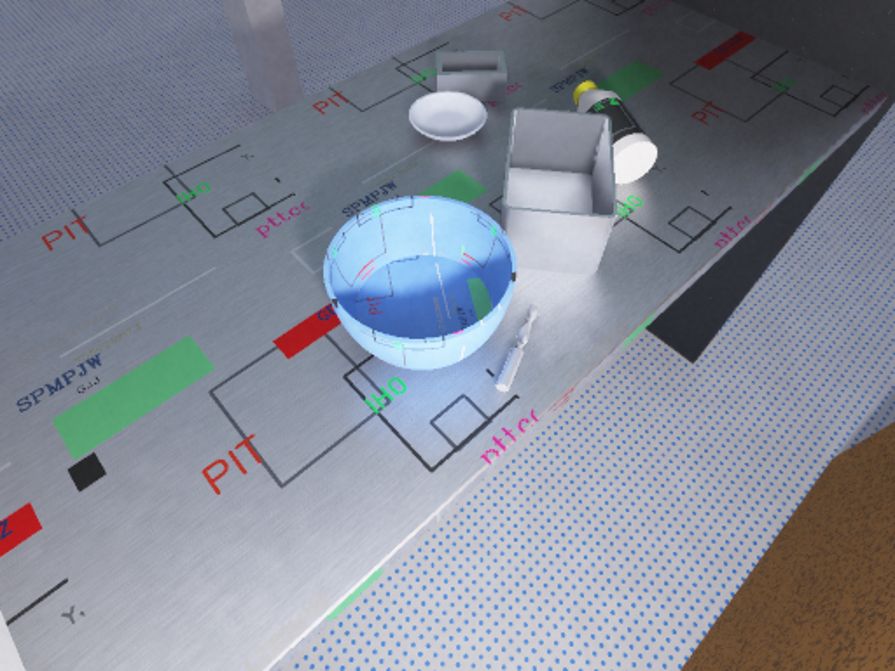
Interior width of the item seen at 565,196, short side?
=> roughly 0.097 meters
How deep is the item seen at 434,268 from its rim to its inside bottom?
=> roughly 0.064 meters
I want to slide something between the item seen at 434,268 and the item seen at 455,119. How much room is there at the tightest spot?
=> roughly 0.161 meters
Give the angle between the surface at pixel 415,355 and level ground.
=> roughly 82 deg
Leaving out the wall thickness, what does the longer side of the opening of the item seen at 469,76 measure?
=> roughly 0.075 meters
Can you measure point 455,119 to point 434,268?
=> roughly 0.250 meters
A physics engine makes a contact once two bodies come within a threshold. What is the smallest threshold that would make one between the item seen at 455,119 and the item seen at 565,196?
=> roughly 0.058 meters
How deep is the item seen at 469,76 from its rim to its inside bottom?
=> roughly 0.031 meters
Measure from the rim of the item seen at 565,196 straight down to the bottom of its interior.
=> roughly 0.076 meters
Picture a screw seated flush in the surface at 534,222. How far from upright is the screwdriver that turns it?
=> roughly 90 deg
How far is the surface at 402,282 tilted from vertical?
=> roughly 90 deg
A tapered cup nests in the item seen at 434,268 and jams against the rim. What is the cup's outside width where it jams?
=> roughly 0.158 meters
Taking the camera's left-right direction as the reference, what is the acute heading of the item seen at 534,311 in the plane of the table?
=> roughly 67 deg
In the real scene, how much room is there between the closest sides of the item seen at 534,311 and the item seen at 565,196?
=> roughly 0.052 meters
